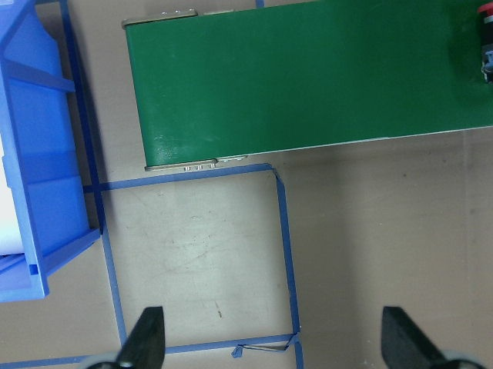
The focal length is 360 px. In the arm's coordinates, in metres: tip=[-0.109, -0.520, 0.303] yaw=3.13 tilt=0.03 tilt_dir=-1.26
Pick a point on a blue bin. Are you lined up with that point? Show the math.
Blue bin: at (47, 231)
Where the gripper would land: (262, 209)
Offset right in the image ≈ -0.227 m
Offset up in the image ≈ -0.004 m
Image right, in the arm's axes = (cos(yaw), sin(yaw)) = (cos(3.13), sin(3.13)) = (-1.000, 0.012)
Image up, in the arm's axes = (-sin(yaw), cos(yaw)) = (-0.012, -1.000)
Move = offset right × image right + offset up × image up = -0.227 × (-1.000, 0.012) + (-0.004) × (-0.012, -1.000) = (0.227, 0.001) m
Target = tip + move = (-0.109, -0.520) + (0.227, 0.001) = (0.118, -0.519) m
Length of the move = √(0.227² + 0.001²) = 0.227 m
Lined up (within 0.02 m)? 0.227 ≥ 0.02, so no
